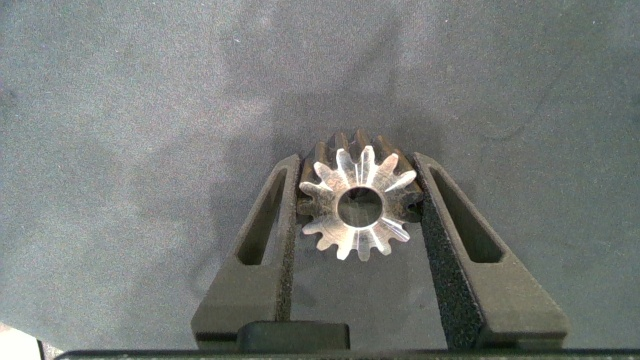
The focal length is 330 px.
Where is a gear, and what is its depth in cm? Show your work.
Position in the image: (358, 226)
Edge pixels: (311, 203), (413, 203)
Size in pixels = 413 − 311 = 102 px
Actual size ≈ 3.3 cm
Depth = focal length × actual size ÷ size in pixels = 330 × 3.3 ÷ 102 = 10.7 cm
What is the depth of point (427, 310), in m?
0.155
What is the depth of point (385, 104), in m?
0.118
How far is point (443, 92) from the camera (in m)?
0.116
